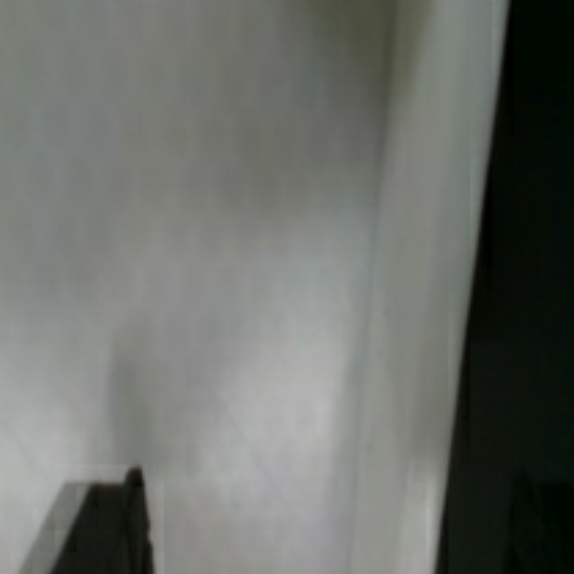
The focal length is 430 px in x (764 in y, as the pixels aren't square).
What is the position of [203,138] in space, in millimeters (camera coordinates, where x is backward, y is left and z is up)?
(-104, 20, 20)

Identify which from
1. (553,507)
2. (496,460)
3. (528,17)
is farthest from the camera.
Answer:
(496,460)

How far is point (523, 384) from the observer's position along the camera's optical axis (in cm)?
11.7

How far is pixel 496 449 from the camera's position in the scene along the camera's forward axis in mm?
121

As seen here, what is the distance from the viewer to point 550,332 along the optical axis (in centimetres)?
11.4

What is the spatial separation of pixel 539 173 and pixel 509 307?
20mm

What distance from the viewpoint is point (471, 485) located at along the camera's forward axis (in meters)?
0.122

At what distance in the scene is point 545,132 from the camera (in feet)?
0.336

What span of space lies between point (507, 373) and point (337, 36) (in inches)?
2.68

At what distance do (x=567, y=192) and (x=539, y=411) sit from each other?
35 mm

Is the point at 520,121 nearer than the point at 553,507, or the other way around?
the point at 553,507

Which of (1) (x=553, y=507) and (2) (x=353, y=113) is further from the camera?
(2) (x=353, y=113)

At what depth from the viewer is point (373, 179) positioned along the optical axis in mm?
109

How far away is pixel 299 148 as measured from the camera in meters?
0.106

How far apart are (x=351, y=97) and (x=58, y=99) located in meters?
0.068

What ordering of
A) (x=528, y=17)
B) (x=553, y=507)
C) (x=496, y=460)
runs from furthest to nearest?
(x=496, y=460) → (x=528, y=17) → (x=553, y=507)

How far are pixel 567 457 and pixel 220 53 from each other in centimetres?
11.5

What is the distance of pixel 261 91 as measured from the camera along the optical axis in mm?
103

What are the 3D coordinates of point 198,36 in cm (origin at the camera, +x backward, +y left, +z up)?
(-9.9, 2.0, 3.2)

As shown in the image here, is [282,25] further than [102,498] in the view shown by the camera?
Yes

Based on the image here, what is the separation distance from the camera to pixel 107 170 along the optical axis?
104mm

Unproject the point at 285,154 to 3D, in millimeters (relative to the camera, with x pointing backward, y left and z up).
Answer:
(-106, 0, 18)
